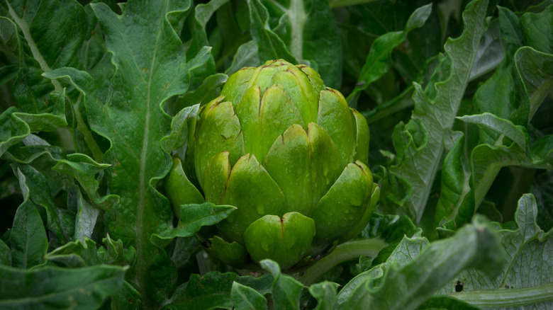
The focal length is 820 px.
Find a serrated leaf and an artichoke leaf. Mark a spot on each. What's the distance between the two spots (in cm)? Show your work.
Serrated leaf: at (385, 52), depth ≈ 50.1 cm
Artichoke leaf: at (249, 197), depth ≈ 37.7 cm
Offset in the image plane ≈ 11.4 cm
Depth offset = 50.1 - 37.7 = 12.4 cm
Total distance = √(offset in the image plane² + depth offset²) = √(11.4² + 12.4²) = 16.8 cm
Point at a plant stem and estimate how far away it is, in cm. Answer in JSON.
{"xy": [342, 257], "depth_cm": 44.8}
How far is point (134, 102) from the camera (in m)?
0.420
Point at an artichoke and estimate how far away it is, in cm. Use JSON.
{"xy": [278, 165], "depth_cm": 37.6}
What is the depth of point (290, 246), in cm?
38.0
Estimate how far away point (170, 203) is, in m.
0.408
